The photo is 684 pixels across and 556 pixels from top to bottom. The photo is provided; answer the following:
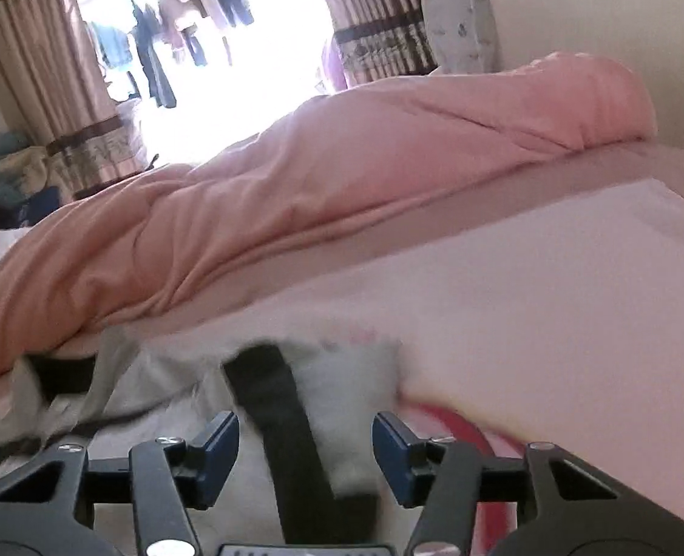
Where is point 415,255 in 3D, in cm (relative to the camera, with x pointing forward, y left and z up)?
(44.1, -7.2, 2.2)

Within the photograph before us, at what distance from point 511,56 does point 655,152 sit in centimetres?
170.8

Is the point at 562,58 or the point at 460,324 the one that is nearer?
the point at 460,324

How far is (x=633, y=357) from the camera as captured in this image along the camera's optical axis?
0.744ft

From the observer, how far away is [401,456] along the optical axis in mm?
102

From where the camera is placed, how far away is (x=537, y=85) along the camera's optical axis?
22.61 inches

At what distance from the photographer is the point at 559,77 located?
565 millimetres

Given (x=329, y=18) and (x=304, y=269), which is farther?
(x=329, y=18)

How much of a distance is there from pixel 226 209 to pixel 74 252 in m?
0.242

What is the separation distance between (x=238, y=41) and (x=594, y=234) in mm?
2950

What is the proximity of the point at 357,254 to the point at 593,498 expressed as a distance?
436 mm

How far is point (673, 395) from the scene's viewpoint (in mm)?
191

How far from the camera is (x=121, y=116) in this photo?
204.7cm

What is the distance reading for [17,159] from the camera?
1978 millimetres

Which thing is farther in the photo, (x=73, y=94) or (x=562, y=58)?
(x=73, y=94)

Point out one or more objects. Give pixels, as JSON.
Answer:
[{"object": "black trim strip", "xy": [284, 424]}]

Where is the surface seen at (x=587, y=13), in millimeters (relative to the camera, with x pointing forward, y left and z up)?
(1211, -875, 940)

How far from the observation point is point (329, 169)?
618mm
